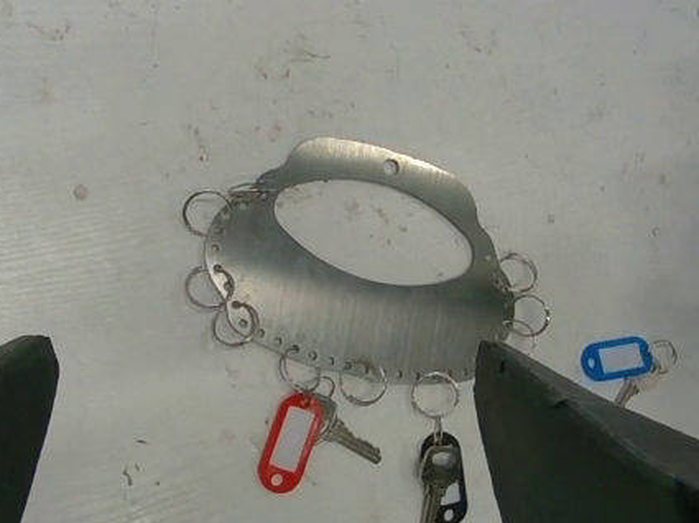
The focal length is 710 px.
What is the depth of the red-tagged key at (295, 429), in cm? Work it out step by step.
Physical size ~ 4.9 cm
Edges: (274, 492), (307, 394)
Apparent size = sqrt((307 - 274)**2 + (492 - 394)**2) = 103 px
Depth = focal length * physical size / apparent size = 710 * 4.9 / 103 = 33.8 cm
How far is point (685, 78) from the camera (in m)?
0.45
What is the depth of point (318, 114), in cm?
36.8
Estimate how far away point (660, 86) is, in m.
0.45
